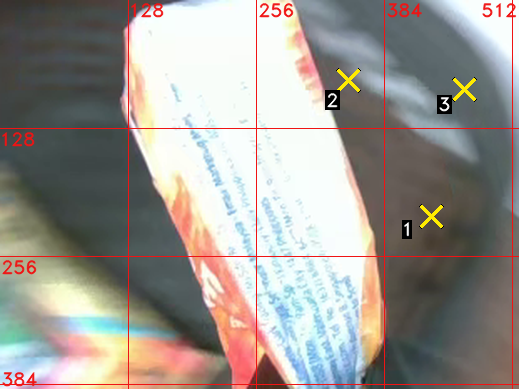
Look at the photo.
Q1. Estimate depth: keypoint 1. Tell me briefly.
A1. Looking through the camera, keypoint 1 is about 55.1 centimetres away.

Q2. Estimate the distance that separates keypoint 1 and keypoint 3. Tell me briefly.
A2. The distance separating keypoint 1 and keypoint 3 is roughly 13.9 centimetres.

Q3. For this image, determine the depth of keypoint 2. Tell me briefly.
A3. The z-distance from the camera to keypoint 2 is 58.3 centimetres.

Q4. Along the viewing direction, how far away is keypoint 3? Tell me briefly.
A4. Keypoint 3 is at a depth of 54.4 centimetres.

